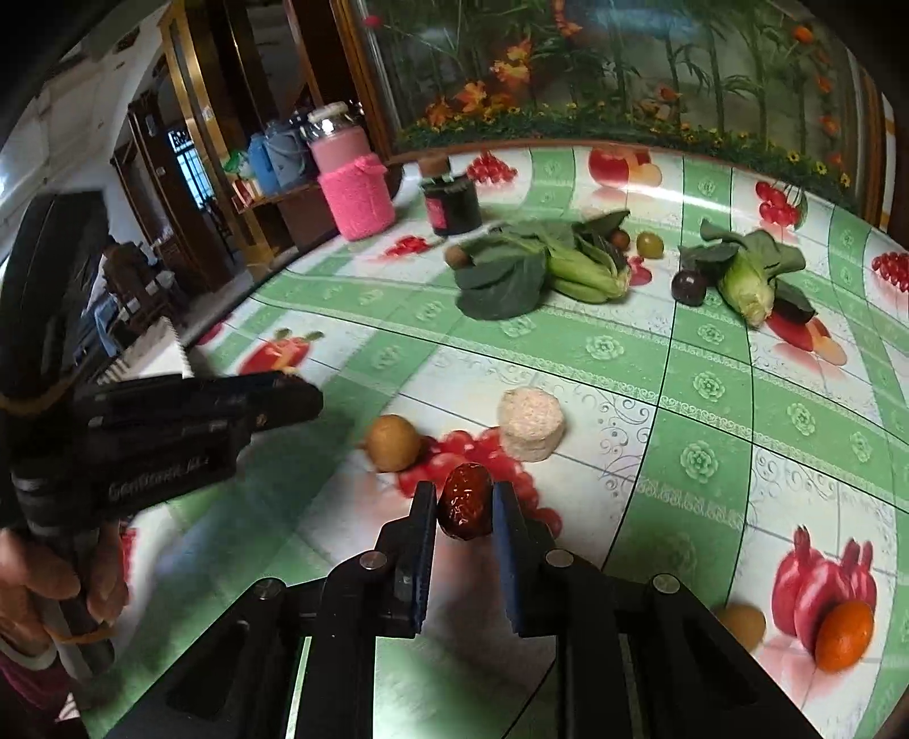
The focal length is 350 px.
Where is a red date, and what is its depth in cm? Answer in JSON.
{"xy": [465, 507], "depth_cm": 11.7}
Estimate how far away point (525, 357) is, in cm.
20.1
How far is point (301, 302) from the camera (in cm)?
32.1
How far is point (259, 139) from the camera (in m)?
1.09
